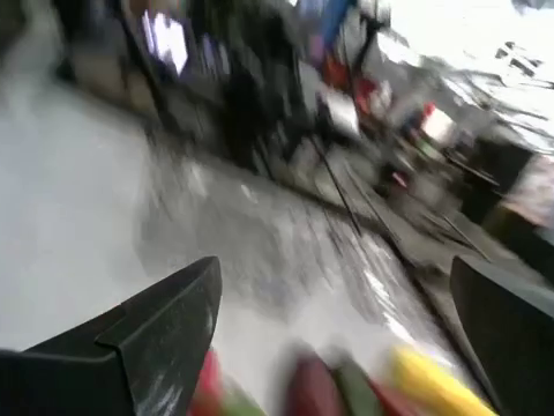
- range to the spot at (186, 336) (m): 0.09
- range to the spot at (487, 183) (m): 4.82
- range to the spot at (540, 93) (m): 4.28
